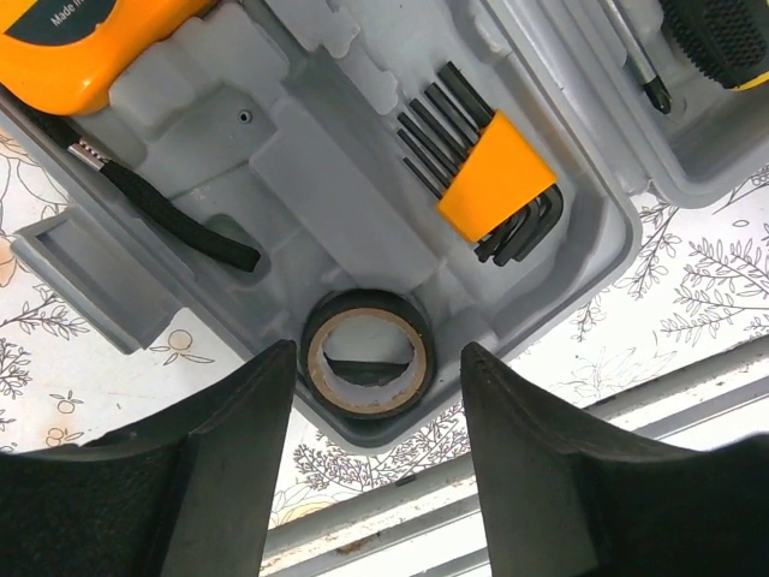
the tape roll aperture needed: 4.3 cm.
